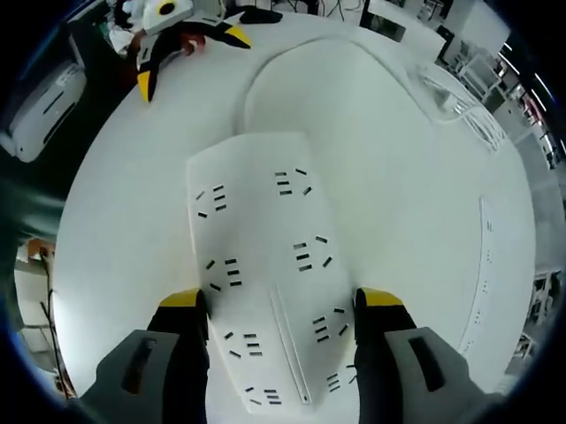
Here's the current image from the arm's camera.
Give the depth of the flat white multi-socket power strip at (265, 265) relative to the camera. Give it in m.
0.097m
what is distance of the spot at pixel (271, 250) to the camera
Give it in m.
0.099m
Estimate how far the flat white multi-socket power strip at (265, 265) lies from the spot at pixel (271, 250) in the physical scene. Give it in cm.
0.9cm
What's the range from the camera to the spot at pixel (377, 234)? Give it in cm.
13.3cm
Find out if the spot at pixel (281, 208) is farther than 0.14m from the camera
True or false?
False
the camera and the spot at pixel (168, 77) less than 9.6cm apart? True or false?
False
